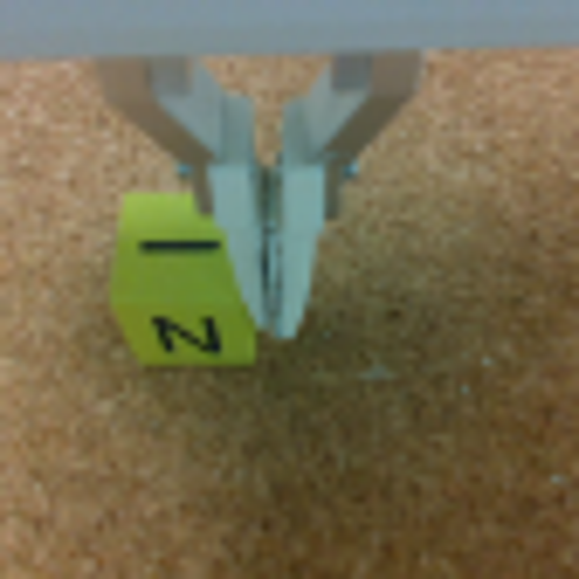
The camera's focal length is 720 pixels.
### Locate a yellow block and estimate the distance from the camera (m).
[175, 279], 0.18m

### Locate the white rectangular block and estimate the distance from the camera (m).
I'd need a view that shows the white rectangular block, and this one doesn't.

